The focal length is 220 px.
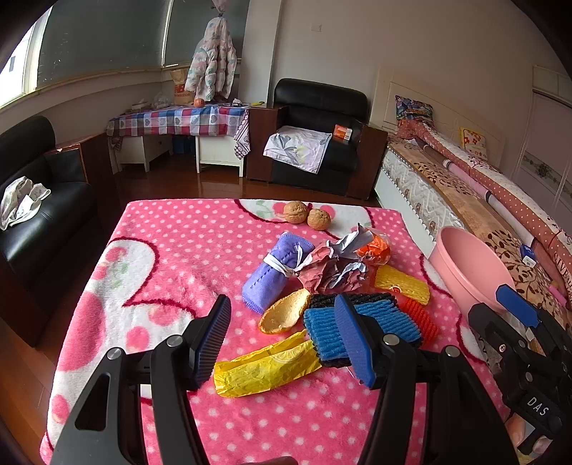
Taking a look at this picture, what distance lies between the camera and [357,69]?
1.45 metres

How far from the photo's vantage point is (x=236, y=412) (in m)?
0.14

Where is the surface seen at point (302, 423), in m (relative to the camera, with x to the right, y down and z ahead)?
(0.015, 0.152, 0.139)

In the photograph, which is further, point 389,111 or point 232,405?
point 389,111

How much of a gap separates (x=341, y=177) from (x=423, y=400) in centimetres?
144.1

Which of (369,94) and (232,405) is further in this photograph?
(369,94)

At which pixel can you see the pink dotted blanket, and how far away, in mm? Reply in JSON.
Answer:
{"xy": [171, 258], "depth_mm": 261}

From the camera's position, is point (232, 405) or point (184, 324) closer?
point (232, 405)

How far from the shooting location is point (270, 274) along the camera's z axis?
229 mm

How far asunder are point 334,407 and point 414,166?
43.93 inches

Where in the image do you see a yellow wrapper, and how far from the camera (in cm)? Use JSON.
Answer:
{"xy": [264, 368], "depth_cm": 15.7}

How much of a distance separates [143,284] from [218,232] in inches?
5.25

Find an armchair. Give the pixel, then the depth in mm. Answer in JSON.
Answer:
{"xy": [343, 158], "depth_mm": 1333}

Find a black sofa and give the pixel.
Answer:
[58,213]

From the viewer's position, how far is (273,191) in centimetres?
148.6

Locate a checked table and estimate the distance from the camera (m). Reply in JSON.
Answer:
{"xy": [178, 122], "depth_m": 1.282}

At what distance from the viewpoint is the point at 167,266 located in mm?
250

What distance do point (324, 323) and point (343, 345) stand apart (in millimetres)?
24

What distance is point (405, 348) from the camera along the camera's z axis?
0.217ft

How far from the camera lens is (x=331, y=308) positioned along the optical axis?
0.17 meters

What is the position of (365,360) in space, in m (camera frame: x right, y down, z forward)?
(0.029, 0.042, 0.067)

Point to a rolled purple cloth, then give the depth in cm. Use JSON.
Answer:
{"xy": [271, 277], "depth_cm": 22.8}

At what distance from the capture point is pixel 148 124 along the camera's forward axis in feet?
4.22
